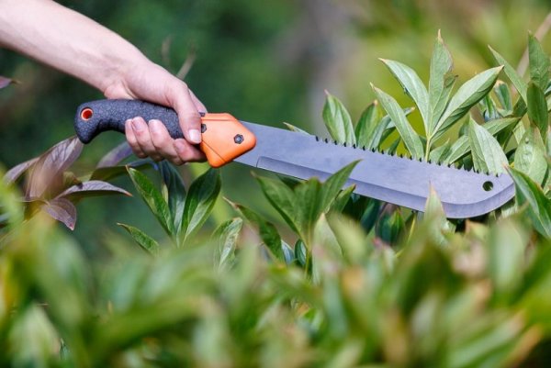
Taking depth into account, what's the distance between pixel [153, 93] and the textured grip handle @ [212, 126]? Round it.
0.1m

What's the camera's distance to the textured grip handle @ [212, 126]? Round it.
1.3m

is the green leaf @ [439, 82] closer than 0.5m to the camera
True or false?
False

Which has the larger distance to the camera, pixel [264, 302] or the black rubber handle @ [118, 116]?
The black rubber handle @ [118, 116]

